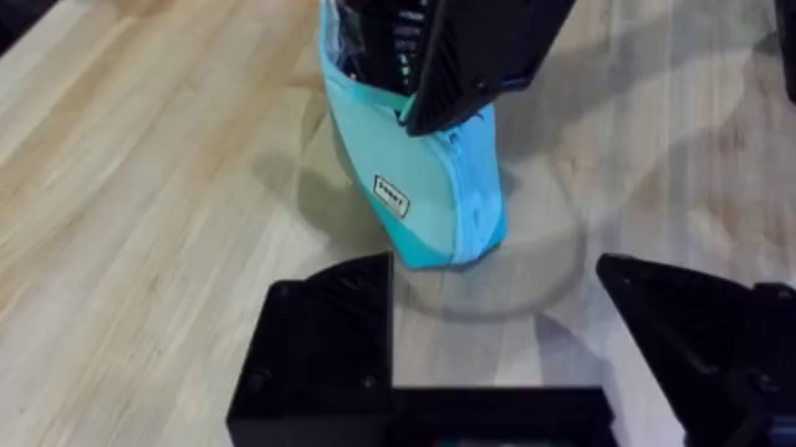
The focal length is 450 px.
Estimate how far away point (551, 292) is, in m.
0.310
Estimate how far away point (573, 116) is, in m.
0.386
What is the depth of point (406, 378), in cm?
28.3
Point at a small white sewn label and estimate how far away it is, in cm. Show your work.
Position in the image: (393, 198)
Edge pixels: (375, 180), (406, 211)
Span in the image = √((406 − 375)² + (211 − 180)²) = 44 px
Physical span ≈ 2.8 cm
Distance from the camera = focal length × physical span ÷ span in the image = 450 × 2.8 ÷ 44 = 28.6 cm
